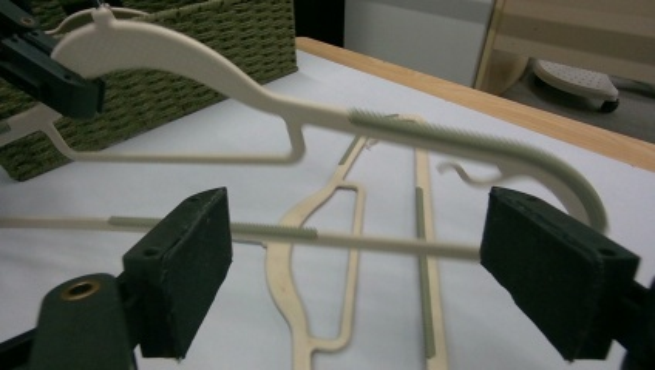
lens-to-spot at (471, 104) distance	18.1 inches
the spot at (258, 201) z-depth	11.9 inches
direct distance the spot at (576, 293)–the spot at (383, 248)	7.3 inches
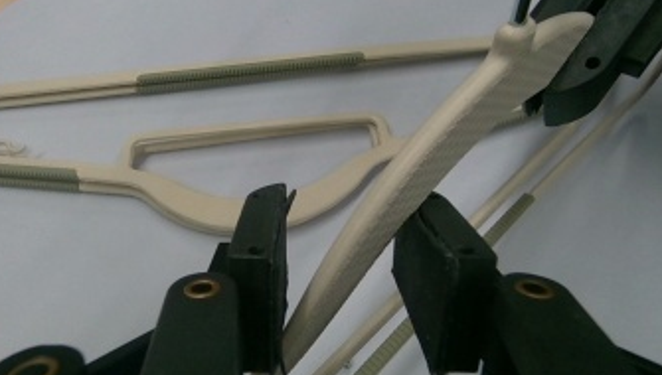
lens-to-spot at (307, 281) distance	8.3 inches
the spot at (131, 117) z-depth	10.6 inches
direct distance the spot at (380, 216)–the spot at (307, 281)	5.5 inches
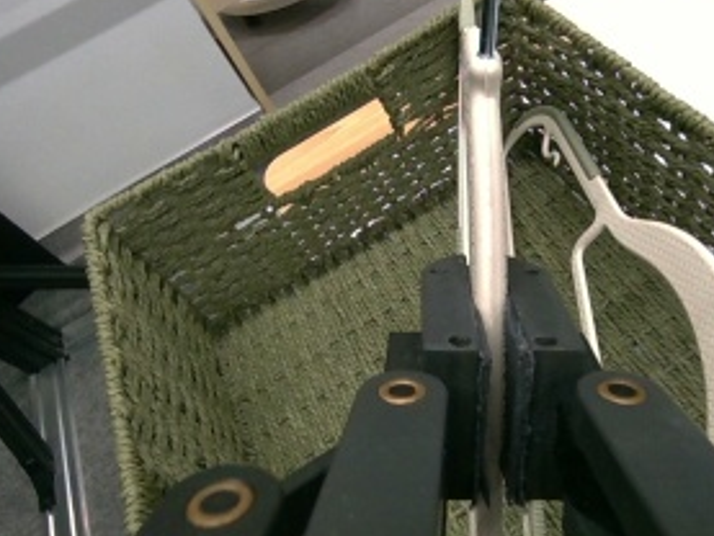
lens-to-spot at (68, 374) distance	49.7 inches
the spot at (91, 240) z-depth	11.5 inches
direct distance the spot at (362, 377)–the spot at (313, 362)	1.4 inches
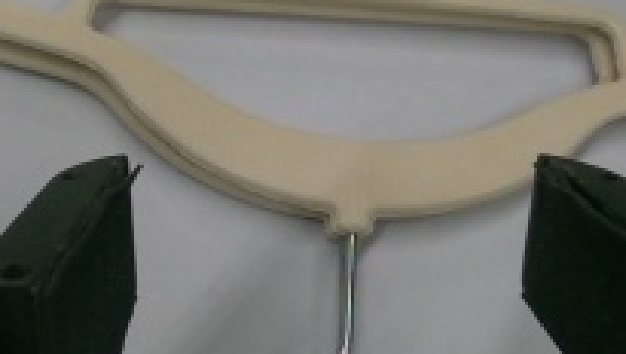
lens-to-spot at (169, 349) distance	5.5 inches
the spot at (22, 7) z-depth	6.8 inches
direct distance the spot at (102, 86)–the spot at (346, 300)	3.3 inches
